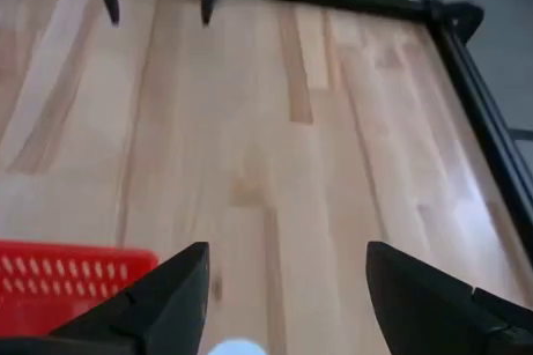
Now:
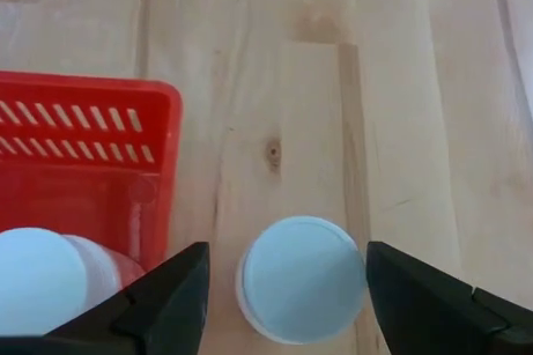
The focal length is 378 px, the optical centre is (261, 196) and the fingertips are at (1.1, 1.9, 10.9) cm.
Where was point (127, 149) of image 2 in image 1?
[113, 288]
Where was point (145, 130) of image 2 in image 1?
[129, 277]
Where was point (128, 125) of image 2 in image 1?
[118, 274]
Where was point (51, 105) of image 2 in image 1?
[65, 263]
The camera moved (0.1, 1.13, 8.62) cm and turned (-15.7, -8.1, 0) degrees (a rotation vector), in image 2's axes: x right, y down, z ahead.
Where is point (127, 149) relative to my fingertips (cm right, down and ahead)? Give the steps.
In image 1: (113, 288)
Lens distortion: small
Without the rotation = (113, 288) rotated by (15.7, 8.1, 0) degrees = (175, 181)
Parallax in x = 175 - 127 = 48 px
Pixels from centre = 175 - 261 = -86 px
Depth = (focal length × move right - pixels from centre × move ahead) / parallax = (378 × 0.1 - (-86) × 8.62) / 48 = (37.8 - (-741.32)) / 48 = 779.12 / 48 = 16.2 cm
Right of the camera = (x - centre x) × depth / focal length = (127 - 261) × 16.2 / 378 = -5.7 cm
Down from the camera = (y - centre y) × depth / focal length = (149 - 196) × 16.2 / 378 = -2.0 cm
From the fingertips = (right, down, depth) - fingertips = (-5.7, -2.0, 16.2) - (1.1, 1.9, 10.9) = (-6.8, -3.9, 5.3) cm
Between the fingers? no
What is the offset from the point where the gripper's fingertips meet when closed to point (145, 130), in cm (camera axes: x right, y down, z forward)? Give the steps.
In image 1: (129, 277)
Lens distortion: small
Without the rotation = (129, 277) rotated by (15.7, 8.1, 0) degrees = (189, 171)
Parallax in x = 189 - 145 = 44 px
Pixels from centre = 189 - 261 = -72 px
Depth = (focal length × move right - pixels from centre × move ahead) / parallax = (378 × 0.1 - (-72) × 8.62) / 44 = (37.8 - (-620.64)) / 44 = 658.44 / 44 = 15.0 cm
Right of the camera = (x - centre x) × depth / focal length = (145 - 261) × 15.0 / 378 = -4.6 cm
Down from the camera = (y - centre y) × depth / focal length = (130 - 196) × 15.0 / 378 = -2.6 cm
From the fingertips = (right, down, depth) - fingertips = (-4.6, -2.6, 15.0) - (1.1, 1.9, 10.9) = (-5.7, -4.5, 4.1) cm
Between the fingers? no
